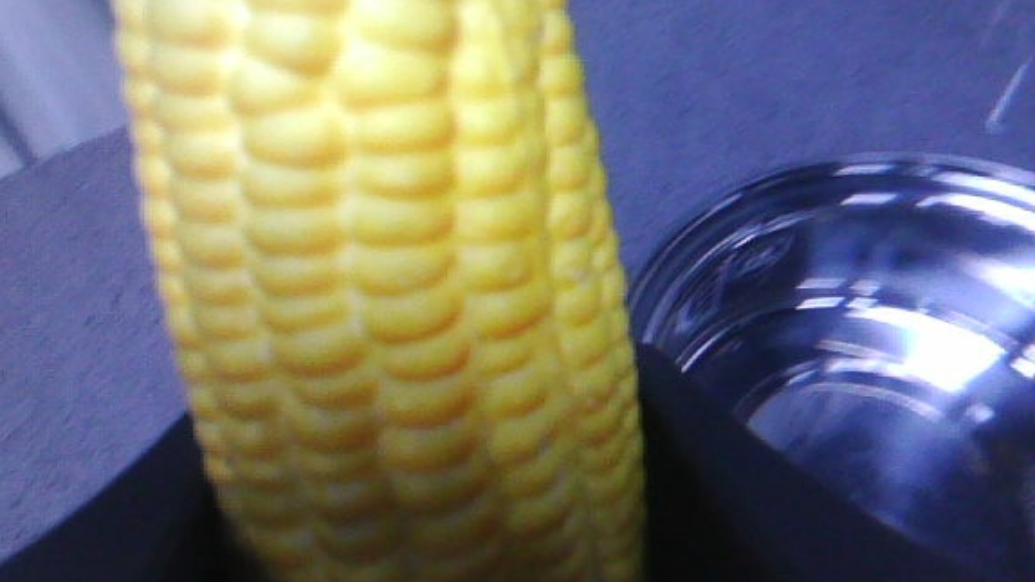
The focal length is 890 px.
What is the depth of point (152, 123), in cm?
7.9
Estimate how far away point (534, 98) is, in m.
0.081
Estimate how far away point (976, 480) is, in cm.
37.9
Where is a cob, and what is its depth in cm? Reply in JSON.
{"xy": [375, 213], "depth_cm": 7.5}
